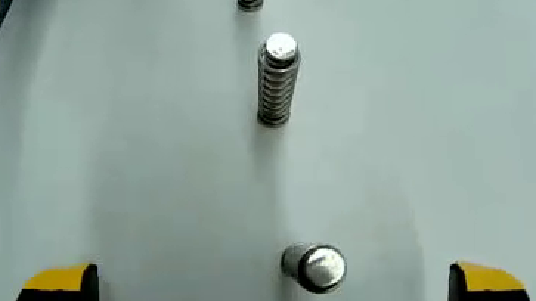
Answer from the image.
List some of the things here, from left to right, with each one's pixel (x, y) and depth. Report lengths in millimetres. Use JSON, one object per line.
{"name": "silver metal cylinder", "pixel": [279, 58], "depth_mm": 109}
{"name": "silver metal cylinder", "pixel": [318, 269], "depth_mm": 80}

